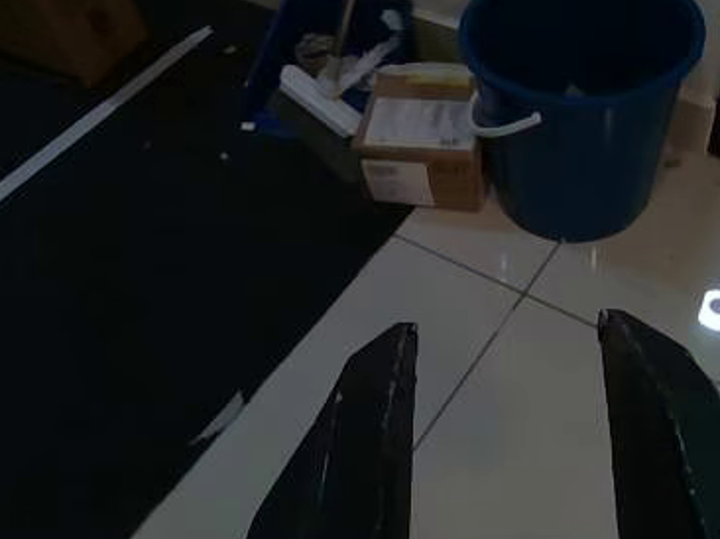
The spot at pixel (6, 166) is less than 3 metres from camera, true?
Yes
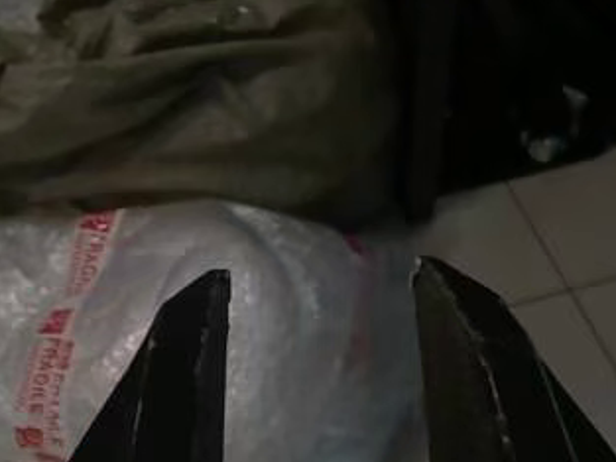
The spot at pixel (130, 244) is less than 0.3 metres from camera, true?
No
